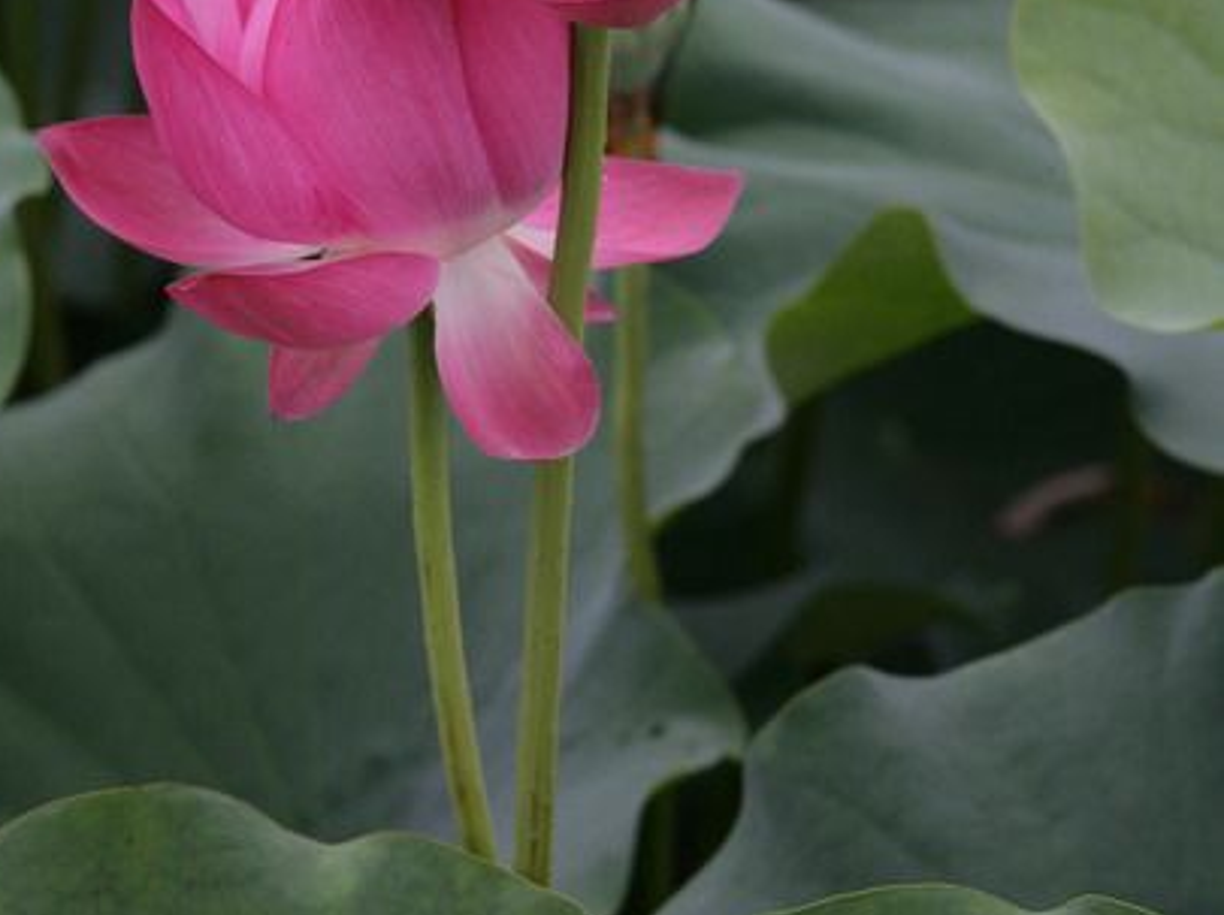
Q1. How far would I have to move to get from the pink petal at pixel column 382, row 73 to the green plant stem at pixel column 560, row 472 in a straight line (cm)? Roughly is fine. Answer in JSON.
A1. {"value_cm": 11}

Q2. What's the straight distance from the point at column 485, row 291 over to the point at column 219, row 375 (cm)? Roughly is fine. Answer in JSON.
A2. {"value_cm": 47}

Q3. Depth to the pink petal at pixel column 382, row 73, please. (Unit: cm) Roughly is fine. Answer in JSON.
A3. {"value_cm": 89}

Q4. Report the depth value at the point at column 485, row 291. (Unit: cm) Roughly is fine. Answer in JSON.
A4. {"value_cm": 93}

Q5. The point at column 291, row 460 is how far from the point at column 1010, row 687 (cm)? Roughly is fine. Answer in JSON.
A5. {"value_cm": 29}

Q6. Guess how far the point at column 1010, row 687 is from the lens. (Unit: cm) Roughly is fine. Answer in JSON.
A6. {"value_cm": 115}

